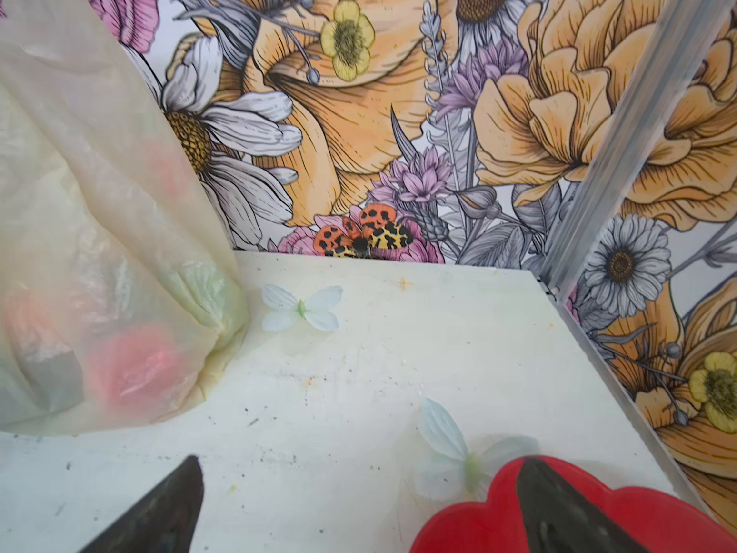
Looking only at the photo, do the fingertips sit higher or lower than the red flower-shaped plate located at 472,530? The fingertips are higher in the photo.
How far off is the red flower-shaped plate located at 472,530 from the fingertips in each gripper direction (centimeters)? To get to the red flower-shaped plate located at 472,530: 6.9 cm to the right, 12.1 cm down and 5.1 cm forward.
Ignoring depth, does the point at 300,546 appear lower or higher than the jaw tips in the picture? The point at 300,546 is lower in the picture.
